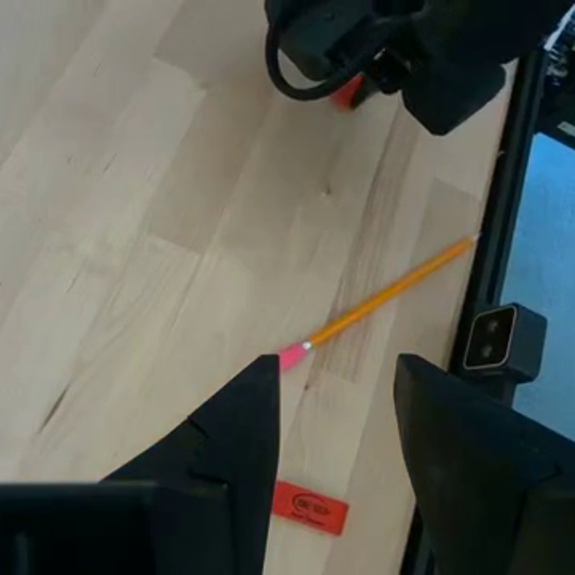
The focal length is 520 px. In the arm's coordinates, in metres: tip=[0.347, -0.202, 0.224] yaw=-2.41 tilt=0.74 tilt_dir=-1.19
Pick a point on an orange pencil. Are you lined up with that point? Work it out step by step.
Orange pencil: pixel (387, 296)
Spot straight below the gripper: (193, 441)
Offset right in the picture: about 0.130 m
Offset up in the picture: about 0.103 m
Picture right, in the arm's axes = (cos(yaw), sin(yaw)) = (cos(-2.41), sin(-2.41)) = (-0.744, -0.668)
Picture up, in the arm's axes = (-sin(yaw), cos(yaw)) = (0.668, -0.744)
Move = offset right * picture right + offset up * picture up = 0.130 * (-0.744, -0.668) + 0.103 * (0.668, -0.744) = (-0.028, -0.163) m
Target = tip + move = (0.347, -0.202) + (-0.028, -0.163) = (0.319, -0.365) m
Distance to move = sqrt((-0.028)^2 + (-0.163)^2) = 0.165 m
Lined up (within 0.02 m)? 0.165 >= 0.02, so no
